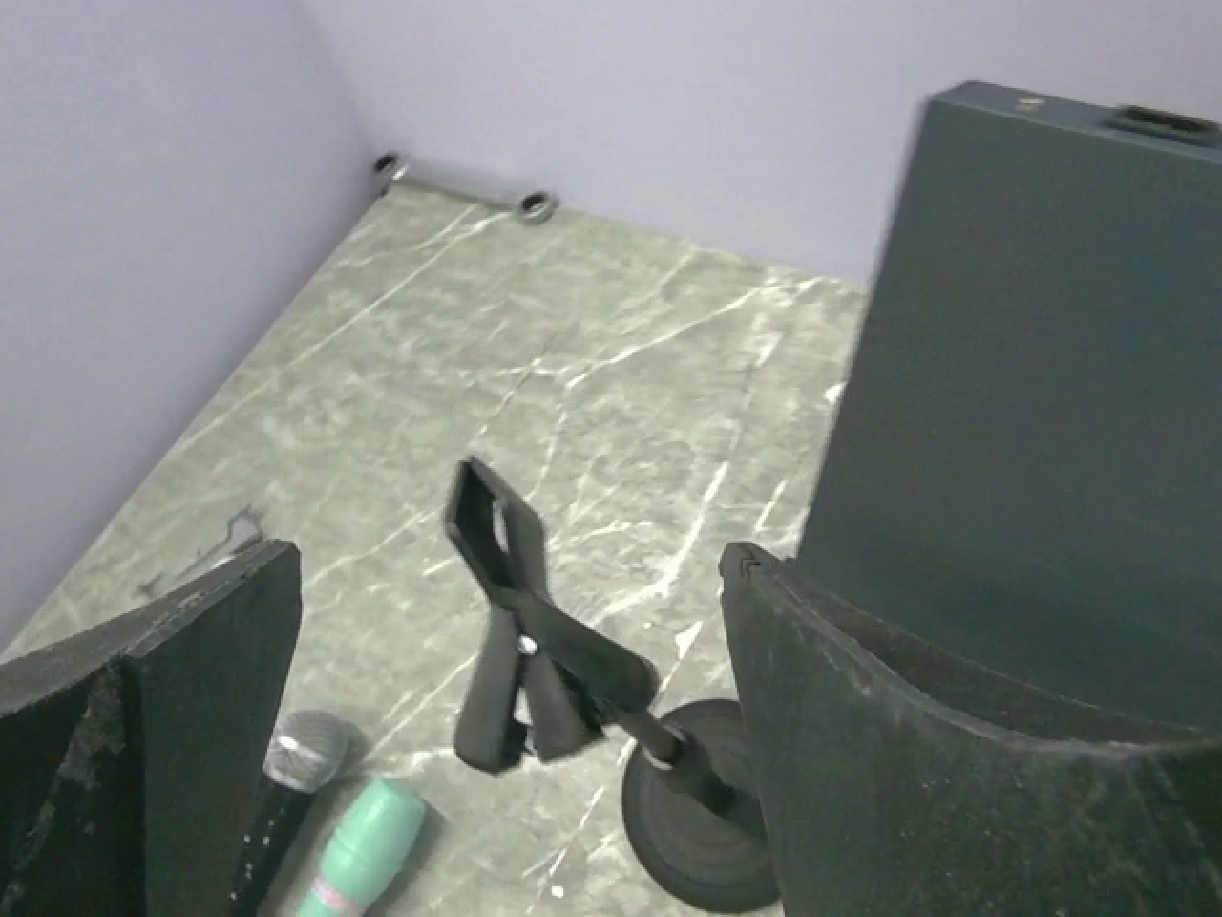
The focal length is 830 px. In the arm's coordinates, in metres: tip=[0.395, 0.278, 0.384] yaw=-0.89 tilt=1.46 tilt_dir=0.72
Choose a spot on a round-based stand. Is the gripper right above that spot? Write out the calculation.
Round-based stand: pixel (705, 860)
Where the gripper would land: (600, 666)
Offset right in the image ≈ -0.027 m (measured in the arm's xy plane; from this camera angle, the point appears right of the landing spot)
Offset up in the image ≈ -0.006 m
Image right, in the arm's axes = (cos(yaw), sin(yaw)) = (cos(-0.89), sin(-0.89)) = (0.629, -0.777)
Image up, in the arm's axes = (-sin(yaw), cos(yaw)) = (0.777, 0.629)
Move = offset right * image right + offset up * image up = -0.027 * (0.629, -0.777) + (-0.006) * (0.777, 0.629) = (-0.022, 0.017) m
Target = tip + move = (0.395, 0.278) + (-0.022, 0.017) = (0.373, 0.295) m
Distance to move = sqrt((-0.022)^2 + 0.017^2) = 0.028 m
Lined up (within 0.02 m)? 0.028 >= 0.02, so no
